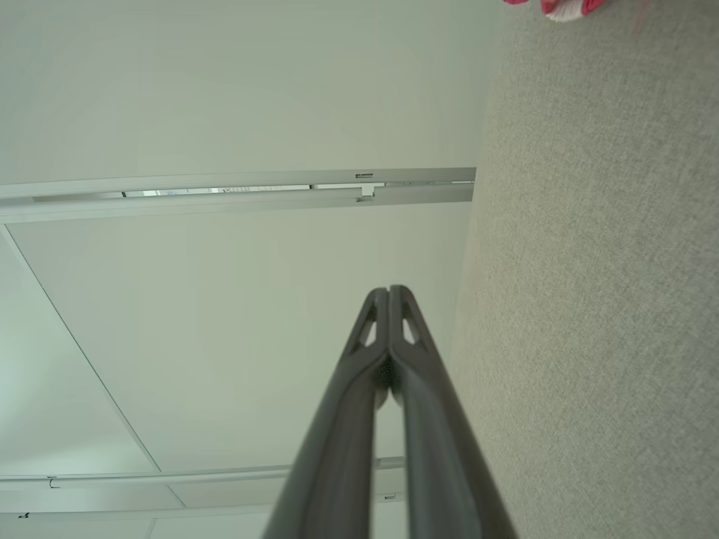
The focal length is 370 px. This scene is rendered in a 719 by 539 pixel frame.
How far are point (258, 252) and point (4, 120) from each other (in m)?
0.487

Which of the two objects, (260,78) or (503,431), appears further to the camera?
(260,78)

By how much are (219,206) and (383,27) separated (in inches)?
17.12

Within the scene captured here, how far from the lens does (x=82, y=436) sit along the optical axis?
3.422 ft

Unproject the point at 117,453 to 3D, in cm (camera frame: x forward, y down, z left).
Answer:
(109.5, 53.5, 69.9)

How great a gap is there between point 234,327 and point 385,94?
0.607 metres

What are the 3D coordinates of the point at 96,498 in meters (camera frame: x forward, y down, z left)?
(1.222, 0.751, 0.857)

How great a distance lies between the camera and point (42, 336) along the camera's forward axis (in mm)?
860

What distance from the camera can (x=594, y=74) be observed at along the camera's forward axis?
0.184m

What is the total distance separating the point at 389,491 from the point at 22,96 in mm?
1363

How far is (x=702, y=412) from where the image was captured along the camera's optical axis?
134 millimetres

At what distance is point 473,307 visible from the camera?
41.1cm

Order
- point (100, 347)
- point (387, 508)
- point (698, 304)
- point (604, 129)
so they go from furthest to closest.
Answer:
point (387, 508), point (100, 347), point (604, 129), point (698, 304)

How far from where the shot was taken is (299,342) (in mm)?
934

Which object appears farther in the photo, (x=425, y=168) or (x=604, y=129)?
(x=425, y=168)

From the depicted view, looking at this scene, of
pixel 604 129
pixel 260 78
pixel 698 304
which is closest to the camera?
pixel 698 304

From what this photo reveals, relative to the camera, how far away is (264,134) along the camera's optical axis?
68.4 centimetres

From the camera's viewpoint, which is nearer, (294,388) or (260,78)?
(260,78)

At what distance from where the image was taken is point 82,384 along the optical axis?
3.092 feet

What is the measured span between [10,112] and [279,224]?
0.490 metres

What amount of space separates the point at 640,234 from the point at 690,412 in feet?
0.252

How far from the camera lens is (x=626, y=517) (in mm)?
178

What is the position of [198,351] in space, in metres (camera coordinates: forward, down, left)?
(0.918, 0.199, 0.387)
